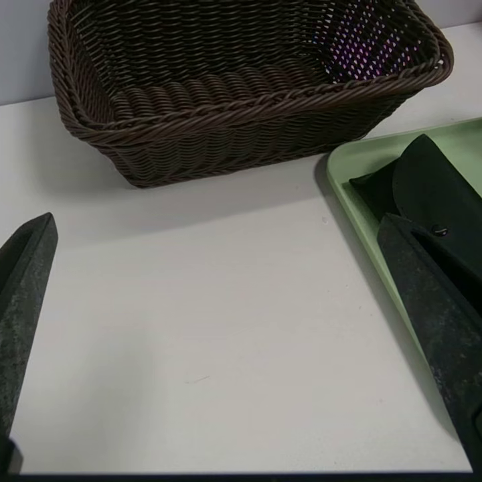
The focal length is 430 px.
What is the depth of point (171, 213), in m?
0.373
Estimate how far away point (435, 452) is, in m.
0.259
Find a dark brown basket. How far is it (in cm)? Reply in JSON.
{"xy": [211, 88], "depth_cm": 44.9}
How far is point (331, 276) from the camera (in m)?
0.330
